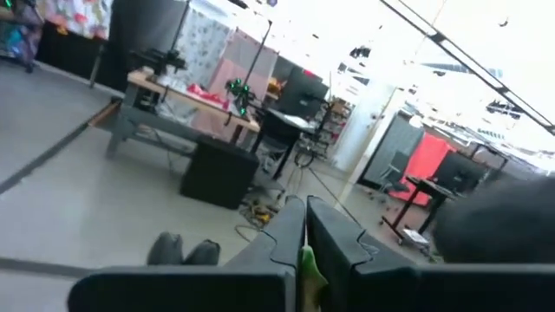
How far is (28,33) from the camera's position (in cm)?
367.2

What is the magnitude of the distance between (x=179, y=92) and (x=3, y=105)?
67.18 inches

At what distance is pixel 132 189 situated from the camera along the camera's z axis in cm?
235.5

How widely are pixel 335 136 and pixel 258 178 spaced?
308.8cm

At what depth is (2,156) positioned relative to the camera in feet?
6.571

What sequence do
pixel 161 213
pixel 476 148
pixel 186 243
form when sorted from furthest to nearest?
pixel 476 148
pixel 161 213
pixel 186 243

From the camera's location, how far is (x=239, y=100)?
3.052 meters

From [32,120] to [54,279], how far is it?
198.5 centimetres

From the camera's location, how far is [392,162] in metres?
5.947

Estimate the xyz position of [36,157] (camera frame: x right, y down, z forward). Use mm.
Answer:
(-1897, -11, 2168)

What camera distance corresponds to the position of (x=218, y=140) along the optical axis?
267.4 cm

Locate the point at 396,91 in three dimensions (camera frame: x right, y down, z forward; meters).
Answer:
(2.382, -1.375, 5.713)

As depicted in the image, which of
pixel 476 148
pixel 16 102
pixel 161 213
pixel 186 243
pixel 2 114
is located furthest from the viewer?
pixel 476 148

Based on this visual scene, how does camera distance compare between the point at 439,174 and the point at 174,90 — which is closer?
the point at 174,90

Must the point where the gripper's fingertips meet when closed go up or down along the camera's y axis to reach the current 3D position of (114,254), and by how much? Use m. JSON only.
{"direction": "down", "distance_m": 0.557}

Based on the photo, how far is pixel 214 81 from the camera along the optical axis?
4.463 meters

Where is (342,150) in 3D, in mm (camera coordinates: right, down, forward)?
(1364, -184, 6184)

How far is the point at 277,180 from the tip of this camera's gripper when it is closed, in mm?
3726

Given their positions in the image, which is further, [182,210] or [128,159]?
[128,159]

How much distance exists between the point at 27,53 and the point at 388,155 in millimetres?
6304

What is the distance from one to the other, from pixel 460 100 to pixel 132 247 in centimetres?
579.7

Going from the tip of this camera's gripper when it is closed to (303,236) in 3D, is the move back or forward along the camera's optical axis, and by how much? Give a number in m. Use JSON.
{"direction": "back", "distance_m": 0.035}

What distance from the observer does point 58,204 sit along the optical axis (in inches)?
72.23

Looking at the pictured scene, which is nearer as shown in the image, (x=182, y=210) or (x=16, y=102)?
(x=182, y=210)

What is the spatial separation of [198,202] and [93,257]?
3.611ft

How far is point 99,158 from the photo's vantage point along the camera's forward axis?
2.559m

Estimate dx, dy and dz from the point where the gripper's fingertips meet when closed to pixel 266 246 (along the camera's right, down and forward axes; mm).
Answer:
(-13, 2, -44)
